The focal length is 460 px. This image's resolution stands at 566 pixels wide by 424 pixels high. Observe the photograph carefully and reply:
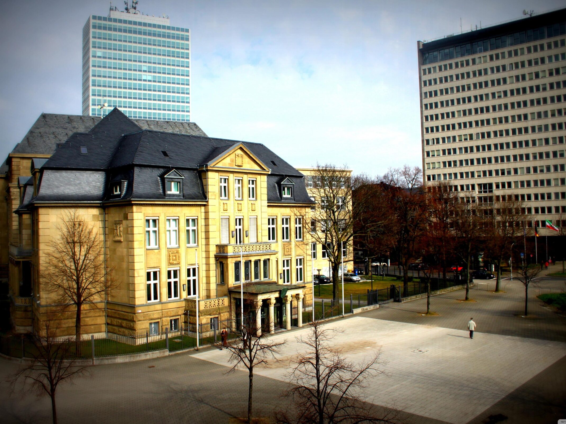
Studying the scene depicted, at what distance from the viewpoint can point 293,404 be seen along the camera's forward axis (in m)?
19.5

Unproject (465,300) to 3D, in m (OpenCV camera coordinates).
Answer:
(18.08, 8.77, 44.90)

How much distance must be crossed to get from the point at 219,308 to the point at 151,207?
353 inches

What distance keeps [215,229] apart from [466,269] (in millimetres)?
27142

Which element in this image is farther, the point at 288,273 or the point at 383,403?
the point at 288,273

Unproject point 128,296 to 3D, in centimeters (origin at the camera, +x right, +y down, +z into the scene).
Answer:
(-1074, 586, 3170)

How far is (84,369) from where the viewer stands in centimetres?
2529

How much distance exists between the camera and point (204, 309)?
33.2 m

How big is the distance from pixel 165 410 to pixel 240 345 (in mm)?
9103

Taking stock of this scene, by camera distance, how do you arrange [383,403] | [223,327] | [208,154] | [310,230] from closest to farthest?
[383,403], [223,327], [208,154], [310,230]

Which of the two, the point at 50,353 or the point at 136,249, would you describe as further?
the point at 136,249

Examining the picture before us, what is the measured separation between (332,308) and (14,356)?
66.6 ft

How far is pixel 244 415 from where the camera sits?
18.5 metres

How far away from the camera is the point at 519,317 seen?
36.3m

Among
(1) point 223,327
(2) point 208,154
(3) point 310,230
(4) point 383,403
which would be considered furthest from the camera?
(3) point 310,230

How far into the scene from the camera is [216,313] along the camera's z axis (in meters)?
33.6

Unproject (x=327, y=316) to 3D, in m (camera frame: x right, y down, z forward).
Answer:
(3.71, 8.72, 37.90)

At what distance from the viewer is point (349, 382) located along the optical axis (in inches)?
788

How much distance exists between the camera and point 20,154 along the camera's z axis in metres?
46.2

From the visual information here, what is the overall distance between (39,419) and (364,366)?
1523 centimetres

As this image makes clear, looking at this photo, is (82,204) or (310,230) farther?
(310,230)

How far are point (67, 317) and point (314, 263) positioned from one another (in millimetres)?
40569

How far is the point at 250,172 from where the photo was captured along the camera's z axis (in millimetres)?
37031
